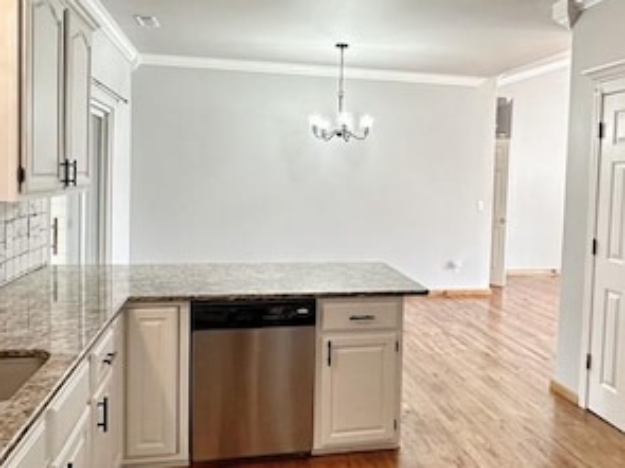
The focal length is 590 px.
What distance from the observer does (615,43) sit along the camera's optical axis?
3.38 metres

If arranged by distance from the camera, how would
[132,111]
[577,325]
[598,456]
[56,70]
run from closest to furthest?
[56,70]
[598,456]
[577,325]
[132,111]

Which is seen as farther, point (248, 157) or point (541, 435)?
point (248, 157)

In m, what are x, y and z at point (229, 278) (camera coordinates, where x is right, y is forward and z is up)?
(-0.45, 3.31, -0.24)

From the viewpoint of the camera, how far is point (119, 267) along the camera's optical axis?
3583 millimetres

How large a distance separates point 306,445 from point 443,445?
79 centimetres

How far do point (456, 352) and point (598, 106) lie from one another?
95.0 inches

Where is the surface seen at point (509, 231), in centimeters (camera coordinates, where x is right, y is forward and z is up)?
(317, 919, 6)

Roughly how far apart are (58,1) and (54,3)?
0.09m

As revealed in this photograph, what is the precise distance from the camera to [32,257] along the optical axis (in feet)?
11.3

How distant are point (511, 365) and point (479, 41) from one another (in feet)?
9.09

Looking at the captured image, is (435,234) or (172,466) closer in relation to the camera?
(172,466)

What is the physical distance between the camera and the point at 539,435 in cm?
345

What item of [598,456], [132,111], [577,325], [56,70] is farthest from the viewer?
[132,111]

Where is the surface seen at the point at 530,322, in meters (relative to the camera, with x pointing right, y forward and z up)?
(2.32, 6.12, -0.92)

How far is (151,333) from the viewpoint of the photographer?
9.48 ft

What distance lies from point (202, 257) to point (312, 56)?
248cm

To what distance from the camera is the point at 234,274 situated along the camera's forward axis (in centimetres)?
344

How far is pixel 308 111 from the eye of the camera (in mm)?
6619

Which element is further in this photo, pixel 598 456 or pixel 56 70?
pixel 598 456

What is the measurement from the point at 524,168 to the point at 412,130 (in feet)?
10.4

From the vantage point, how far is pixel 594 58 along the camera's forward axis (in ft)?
11.8

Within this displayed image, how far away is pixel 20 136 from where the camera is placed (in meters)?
2.26
